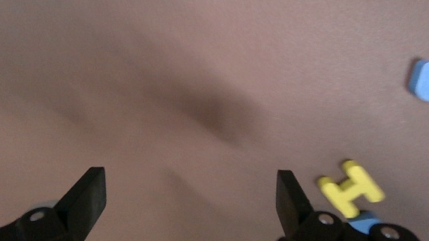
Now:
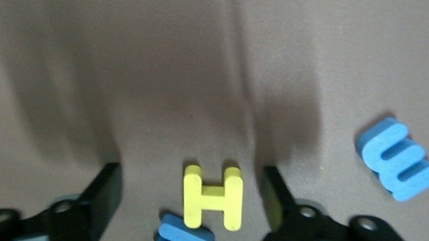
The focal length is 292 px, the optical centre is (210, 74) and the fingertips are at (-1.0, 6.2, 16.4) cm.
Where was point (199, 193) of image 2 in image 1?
[339, 192]
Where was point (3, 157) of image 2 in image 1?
out of view
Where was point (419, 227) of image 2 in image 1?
out of view
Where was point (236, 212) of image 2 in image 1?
[374, 188]
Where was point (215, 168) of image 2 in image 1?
[335, 169]
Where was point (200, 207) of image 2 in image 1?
[347, 200]
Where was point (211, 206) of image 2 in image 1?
[353, 195]
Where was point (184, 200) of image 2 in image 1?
[334, 202]
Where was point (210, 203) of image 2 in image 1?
[351, 194]
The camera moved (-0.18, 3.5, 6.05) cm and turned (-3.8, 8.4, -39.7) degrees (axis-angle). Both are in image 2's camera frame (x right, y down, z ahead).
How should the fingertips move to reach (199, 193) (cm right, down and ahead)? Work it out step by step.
In image 1: (339, 192)
Lens distortion: small, but the point shifts too little to triangulate reliably
Depth by eye ≈ 14.4 cm
Right of the camera = (x − centre x) × depth ÷ focal length = (199 − 210) × 14.4 ÷ 292 = -0.5 cm
Down from the camera = (y − centre y) × depth ÷ focal length = (193 − 74) × 14.4 ÷ 292 = 5.9 cm
Offset = (right, down, depth) − fingertips = (-0.5, 5.9, 14.4) − (-1.0, 6.2, 16.4) = (0.5, -0.3, -2.0) cm
Would closing now pinch that exact spot? yes
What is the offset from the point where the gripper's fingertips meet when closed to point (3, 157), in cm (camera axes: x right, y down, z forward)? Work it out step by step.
In image 1: out of view, so can't triangulate
Depth by eye ≈ 15.6 cm
Right of the camera ≈ -11.2 cm
Down from the camera ≈ 4.5 cm
Offset = (right, down, depth) − fingertips = (-11.2, 4.5, 15.6) − (-1.0, 6.2, 16.4) = (-10.2, -1.7, -0.8) cm
Would closing now pinch that exact spot? no
